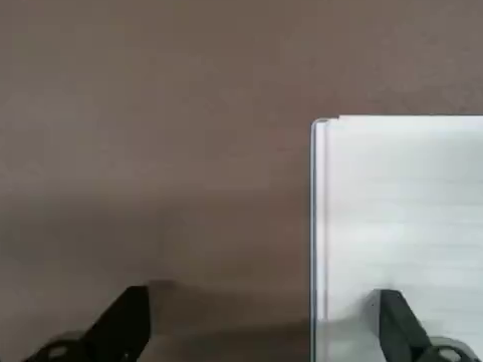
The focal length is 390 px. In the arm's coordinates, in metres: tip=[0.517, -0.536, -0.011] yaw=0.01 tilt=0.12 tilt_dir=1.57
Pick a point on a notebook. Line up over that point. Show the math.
Notebook: at (473, 216)
Spot straight below the gripper: (266, 293)
Error right in the picture ~ 0.078 m
Error up in the picture ~ 0.031 m
Picture right, in the arm's axes = (cos(yaw), sin(yaw)) = (cos(0.01), sin(0.01)) = (1.000, 0.010)
Picture up, in the arm's axes = (-sin(yaw), cos(yaw)) = (-0.010, 1.000)
Move = error right * picture right + error up * picture up = 0.078 * (1.000, 0.010) + 0.031 * (-0.010, 1.000) = (0.078, 0.032) m
Goal = tip + move = (0.517, -0.536) + (0.078, 0.032) = (0.595, -0.504) m
Distance to move = sqrt(0.078**2 + 0.032**2) = 0.084 m
Lined up before moving (within 0.02 m)? 0.084 >= 0.02, so no
